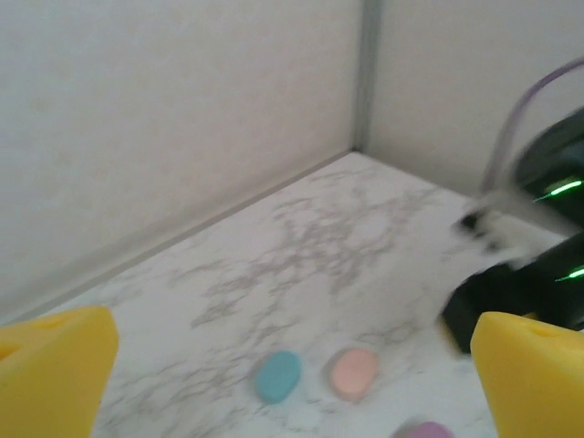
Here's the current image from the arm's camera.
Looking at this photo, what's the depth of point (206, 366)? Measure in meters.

0.431 m

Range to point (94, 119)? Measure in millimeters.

471 mm

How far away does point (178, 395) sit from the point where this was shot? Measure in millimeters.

402 mm

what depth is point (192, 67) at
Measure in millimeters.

535 mm

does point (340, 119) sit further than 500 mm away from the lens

Yes

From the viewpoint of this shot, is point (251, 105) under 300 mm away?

No

